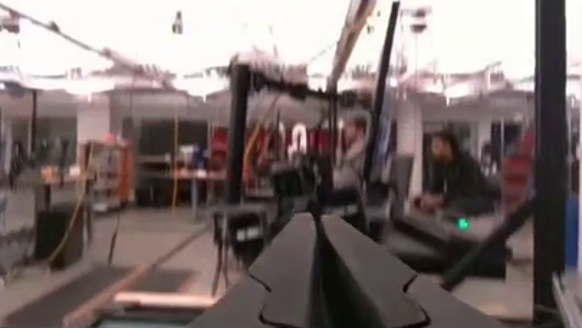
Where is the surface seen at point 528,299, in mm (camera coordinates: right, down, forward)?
(436, 250, 874)

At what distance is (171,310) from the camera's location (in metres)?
0.817

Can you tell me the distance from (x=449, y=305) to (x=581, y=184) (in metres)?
4.237

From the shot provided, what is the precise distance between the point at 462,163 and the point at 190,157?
279.1 centimetres

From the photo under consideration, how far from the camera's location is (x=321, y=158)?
701mm

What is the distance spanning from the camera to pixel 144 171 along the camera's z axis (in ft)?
16.420

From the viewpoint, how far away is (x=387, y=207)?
144.1cm

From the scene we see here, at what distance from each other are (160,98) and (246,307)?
5187 millimetres

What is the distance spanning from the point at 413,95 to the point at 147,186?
293.6cm

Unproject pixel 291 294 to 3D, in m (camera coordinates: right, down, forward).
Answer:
(0.000, 0.019, 0.068)

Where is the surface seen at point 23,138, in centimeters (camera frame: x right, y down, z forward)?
(-283.5, -26.6, 480.2)

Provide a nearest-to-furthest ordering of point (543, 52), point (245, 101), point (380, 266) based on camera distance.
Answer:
point (380, 266) < point (543, 52) < point (245, 101)

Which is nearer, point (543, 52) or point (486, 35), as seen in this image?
point (543, 52)

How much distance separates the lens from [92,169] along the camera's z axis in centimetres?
491.4

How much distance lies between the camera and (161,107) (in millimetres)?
5004

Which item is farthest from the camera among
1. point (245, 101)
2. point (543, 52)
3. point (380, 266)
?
point (245, 101)

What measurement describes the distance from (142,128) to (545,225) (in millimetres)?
4732

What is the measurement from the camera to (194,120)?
5.026m

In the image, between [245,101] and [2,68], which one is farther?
[2,68]

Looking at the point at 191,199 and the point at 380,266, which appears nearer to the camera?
the point at 380,266

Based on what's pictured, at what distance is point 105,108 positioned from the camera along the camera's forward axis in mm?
4942

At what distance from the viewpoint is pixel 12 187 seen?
4.378 m

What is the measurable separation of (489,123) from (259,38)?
8.102ft
